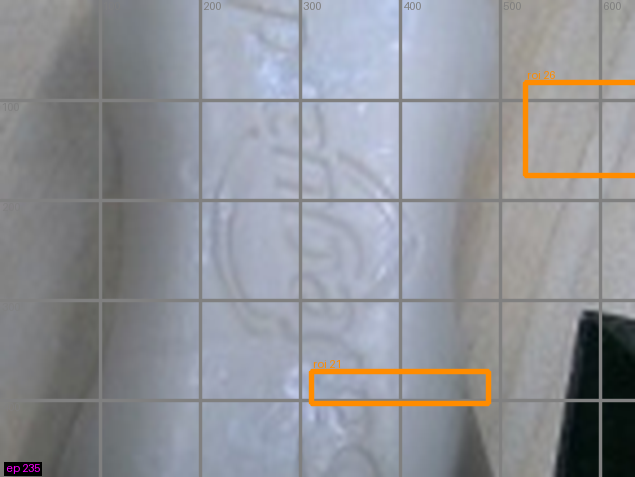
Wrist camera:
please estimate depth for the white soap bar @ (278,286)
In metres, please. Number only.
0.105
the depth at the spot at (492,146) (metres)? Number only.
0.147
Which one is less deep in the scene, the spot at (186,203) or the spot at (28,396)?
spot at (186,203)
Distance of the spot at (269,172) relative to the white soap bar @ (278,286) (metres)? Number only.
0.013
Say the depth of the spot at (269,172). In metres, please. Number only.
0.108
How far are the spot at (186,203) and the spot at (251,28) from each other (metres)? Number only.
0.022
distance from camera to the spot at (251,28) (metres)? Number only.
0.113
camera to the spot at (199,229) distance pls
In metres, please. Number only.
0.106
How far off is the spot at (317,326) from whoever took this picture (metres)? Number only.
0.104
